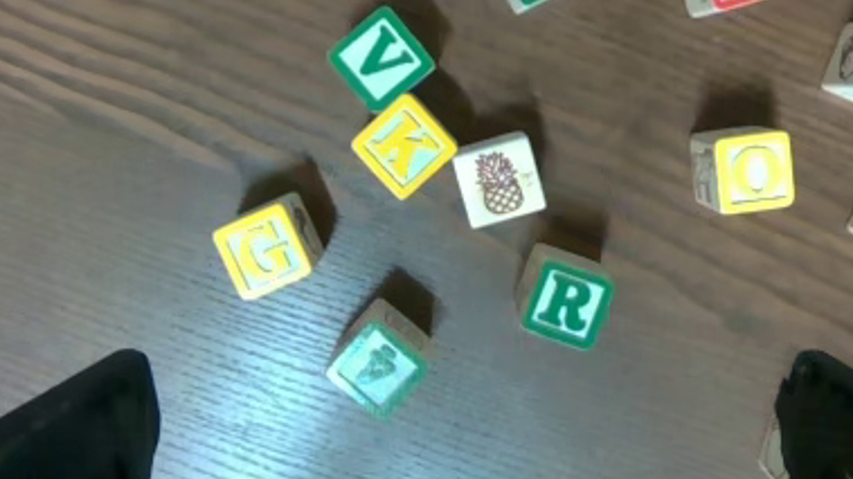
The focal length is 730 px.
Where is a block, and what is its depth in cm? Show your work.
Position in the image: (403, 147)
Endpoints: (377, 115), (430, 176)
Apparent span = √((430 - 377)² + (176 - 115)²) = 81 px
Actual span ≈ 3.1 cm
Distance from the camera = focal length × actual span / apparent span = 730 × 3.1 / 81 = 27.9 cm
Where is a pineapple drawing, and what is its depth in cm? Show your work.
Position in the image: (494, 167)
Endpoints: (489, 153), (506, 211)
Apparent span = √((506 - 489)² + (211 - 153)²) = 60 px
Actual span ≈ 2.3 cm
Distance from the camera = focal length × actual span / apparent span = 730 × 2.3 / 60 = 28.0 cm
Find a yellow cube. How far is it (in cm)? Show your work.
Position in the image: (743, 181)
Endpoints: (739, 128), (747, 213)
Apparent span = √((747 - 739)² + (213 - 128)²) = 85 px
Actual span ≈ 3.3 cm
Distance from the camera = focal length × actual span / apparent span = 730 × 3.3 / 85 = 28.3 cm
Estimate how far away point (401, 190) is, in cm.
28.0
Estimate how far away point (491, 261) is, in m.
0.314
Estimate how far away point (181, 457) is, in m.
0.317
